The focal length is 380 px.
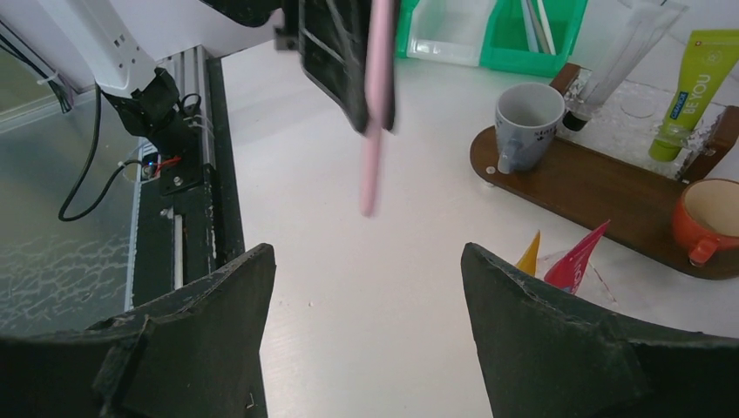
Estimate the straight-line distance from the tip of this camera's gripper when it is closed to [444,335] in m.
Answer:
0.281

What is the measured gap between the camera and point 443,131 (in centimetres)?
54.7

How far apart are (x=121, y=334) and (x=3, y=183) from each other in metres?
0.883

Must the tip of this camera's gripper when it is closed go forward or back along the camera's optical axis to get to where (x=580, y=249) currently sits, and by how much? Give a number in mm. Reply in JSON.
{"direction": "forward", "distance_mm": 121}

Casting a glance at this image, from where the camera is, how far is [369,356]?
1.301ft

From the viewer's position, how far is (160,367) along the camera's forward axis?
2.63 inches

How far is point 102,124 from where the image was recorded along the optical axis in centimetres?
71.7

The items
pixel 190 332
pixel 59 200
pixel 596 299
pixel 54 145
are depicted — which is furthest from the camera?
pixel 54 145

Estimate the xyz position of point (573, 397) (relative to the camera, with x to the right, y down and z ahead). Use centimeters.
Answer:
(3.7, 3.5, 6.8)

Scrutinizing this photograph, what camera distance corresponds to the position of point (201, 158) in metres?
0.600

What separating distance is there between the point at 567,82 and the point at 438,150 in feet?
0.584

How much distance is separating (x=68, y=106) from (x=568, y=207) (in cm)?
94.4

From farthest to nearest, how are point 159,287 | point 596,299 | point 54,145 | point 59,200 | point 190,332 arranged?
1. point 54,145
2. point 59,200
3. point 159,287
4. point 596,299
5. point 190,332

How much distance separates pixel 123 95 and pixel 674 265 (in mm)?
684

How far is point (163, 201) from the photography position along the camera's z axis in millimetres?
571

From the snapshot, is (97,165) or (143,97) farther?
(97,165)

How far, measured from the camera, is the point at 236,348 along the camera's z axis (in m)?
0.105

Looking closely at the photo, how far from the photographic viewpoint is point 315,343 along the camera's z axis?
416 millimetres

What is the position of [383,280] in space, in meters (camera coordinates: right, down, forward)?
(0.013, 0.084, 0.440)

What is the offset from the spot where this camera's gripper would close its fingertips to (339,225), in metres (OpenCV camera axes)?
(-0.042, 0.004, 0.345)

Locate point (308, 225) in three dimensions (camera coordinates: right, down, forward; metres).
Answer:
(-0.086, 0.023, 0.503)

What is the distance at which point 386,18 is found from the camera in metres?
0.182

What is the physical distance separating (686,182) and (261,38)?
81.0 centimetres

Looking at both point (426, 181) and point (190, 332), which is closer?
point (190, 332)

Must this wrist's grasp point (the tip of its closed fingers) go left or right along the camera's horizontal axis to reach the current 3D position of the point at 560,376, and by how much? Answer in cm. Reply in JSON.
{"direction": "right", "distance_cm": 3.8}

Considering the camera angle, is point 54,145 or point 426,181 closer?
point 426,181

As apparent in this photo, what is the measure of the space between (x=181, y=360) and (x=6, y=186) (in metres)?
0.863
